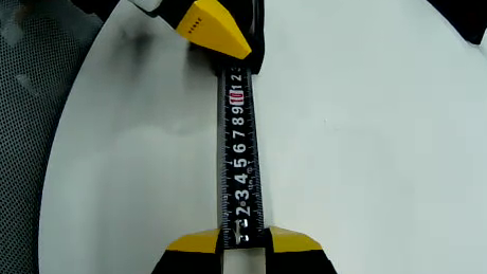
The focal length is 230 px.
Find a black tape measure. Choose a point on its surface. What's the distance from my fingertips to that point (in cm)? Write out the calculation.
Where the fingertips would meet: pixel (244, 227), depth ~ 12.5 cm
Black tape measure: pixel (241, 213), depth ~ 11.8 cm
Ahead = object depth - fingertip depth = 11.8 - 12.5 = -0.7 cm
Right of the fingertips ~ -0.2 cm
Down from the fingertips ~ -1.3 cm
Distance = sqrt(ahead**2 + right**2 + down**2) = sqrt((-0.7)**2 + (-0.2)**2 + (-1.3)**2) = 1.5 cm
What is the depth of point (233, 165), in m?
0.132
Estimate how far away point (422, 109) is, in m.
0.159
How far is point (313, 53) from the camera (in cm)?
19.4
